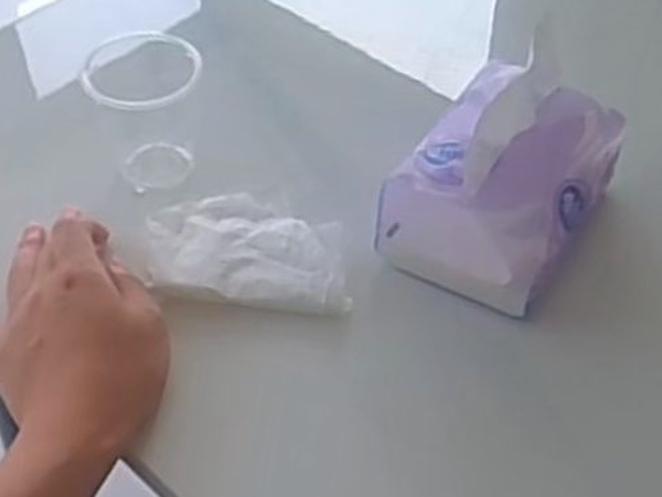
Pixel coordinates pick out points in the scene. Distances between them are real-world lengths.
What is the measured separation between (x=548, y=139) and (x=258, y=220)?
0.178m

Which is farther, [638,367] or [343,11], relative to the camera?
[343,11]

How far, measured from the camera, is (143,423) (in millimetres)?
474

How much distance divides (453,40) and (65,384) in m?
0.415

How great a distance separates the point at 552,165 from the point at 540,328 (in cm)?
9.7

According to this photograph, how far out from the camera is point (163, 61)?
0.593 metres

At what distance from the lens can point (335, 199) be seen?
623 mm

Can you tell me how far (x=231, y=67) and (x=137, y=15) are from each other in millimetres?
96

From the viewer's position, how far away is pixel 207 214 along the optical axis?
1.910ft

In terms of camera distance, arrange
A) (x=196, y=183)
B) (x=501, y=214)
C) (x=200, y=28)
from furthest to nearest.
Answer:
(x=200, y=28), (x=196, y=183), (x=501, y=214)

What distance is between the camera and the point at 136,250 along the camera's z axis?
568 mm

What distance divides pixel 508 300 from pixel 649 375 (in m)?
0.092

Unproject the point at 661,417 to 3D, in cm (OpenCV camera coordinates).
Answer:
(18.2, 9.3, 51.5)

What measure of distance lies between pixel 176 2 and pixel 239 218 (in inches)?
9.32

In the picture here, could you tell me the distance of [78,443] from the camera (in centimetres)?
44.3

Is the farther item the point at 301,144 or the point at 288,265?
the point at 301,144

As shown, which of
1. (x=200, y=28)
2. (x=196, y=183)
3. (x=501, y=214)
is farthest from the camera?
(x=200, y=28)

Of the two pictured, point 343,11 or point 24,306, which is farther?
point 343,11

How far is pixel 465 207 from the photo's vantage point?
511mm

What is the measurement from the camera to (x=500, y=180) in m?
0.517

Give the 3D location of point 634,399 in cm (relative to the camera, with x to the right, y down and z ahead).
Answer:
(17.1, 8.5, 52.7)

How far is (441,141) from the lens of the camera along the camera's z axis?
547 millimetres

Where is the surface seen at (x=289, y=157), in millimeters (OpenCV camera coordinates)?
(-28, -61, 644)
